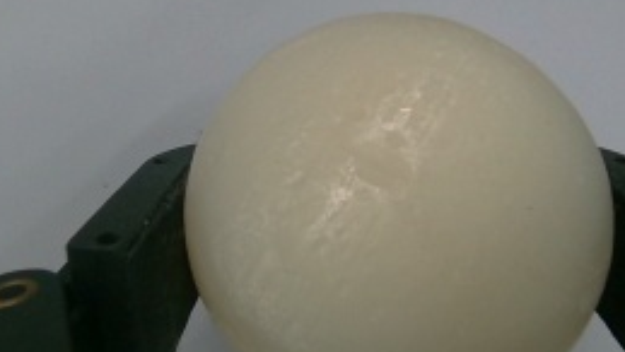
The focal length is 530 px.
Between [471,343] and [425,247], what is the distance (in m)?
0.013

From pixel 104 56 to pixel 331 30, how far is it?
0.103 metres

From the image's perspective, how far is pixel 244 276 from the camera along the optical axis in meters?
0.069

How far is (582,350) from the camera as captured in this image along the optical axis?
4.92 inches

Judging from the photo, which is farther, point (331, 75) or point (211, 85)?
point (211, 85)

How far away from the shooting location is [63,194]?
5.55 inches

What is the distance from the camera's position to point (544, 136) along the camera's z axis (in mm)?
71

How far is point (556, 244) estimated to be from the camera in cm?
6.8

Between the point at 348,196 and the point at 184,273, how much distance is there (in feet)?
0.104

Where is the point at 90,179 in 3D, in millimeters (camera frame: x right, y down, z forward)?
(-59, 1, 143)

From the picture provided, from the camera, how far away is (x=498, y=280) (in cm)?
6.5

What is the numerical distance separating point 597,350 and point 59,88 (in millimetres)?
160

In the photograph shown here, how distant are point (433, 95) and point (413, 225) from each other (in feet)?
0.061

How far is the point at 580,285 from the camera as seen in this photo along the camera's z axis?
69 millimetres

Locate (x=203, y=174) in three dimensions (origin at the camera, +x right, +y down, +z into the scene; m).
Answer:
(-0.016, 0.000, 0.077)

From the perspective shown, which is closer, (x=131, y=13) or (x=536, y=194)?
(x=536, y=194)

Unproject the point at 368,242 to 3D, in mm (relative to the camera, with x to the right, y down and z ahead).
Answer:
(7, 8, 66)

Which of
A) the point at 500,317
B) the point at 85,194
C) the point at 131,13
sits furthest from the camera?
the point at 131,13

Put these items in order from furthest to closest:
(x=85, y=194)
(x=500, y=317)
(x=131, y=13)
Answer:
(x=131, y=13) > (x=85, y=194) > (x=500, y=317)

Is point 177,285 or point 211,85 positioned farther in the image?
point 211,85

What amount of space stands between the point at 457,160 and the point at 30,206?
11.8 centimetres

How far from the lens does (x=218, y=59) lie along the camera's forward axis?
0.157 m

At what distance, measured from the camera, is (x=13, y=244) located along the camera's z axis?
13.6 cm
